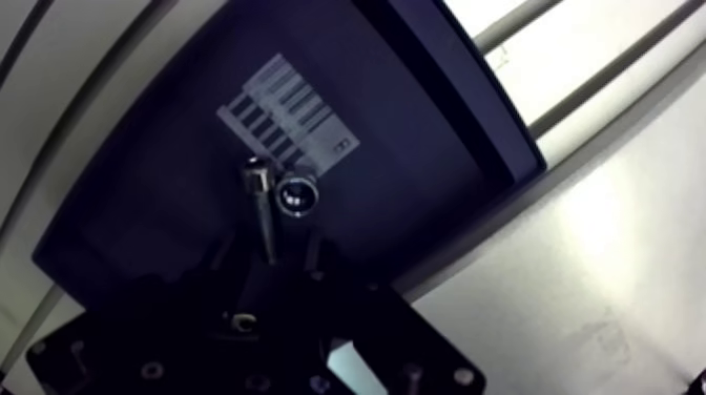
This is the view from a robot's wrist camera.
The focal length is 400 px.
the white label len ... 5.0 centimetres.
the white label width ... 3.5 centimetres.
the small silver bolt near 464,376 z-depth ... 9.0 centimetres.
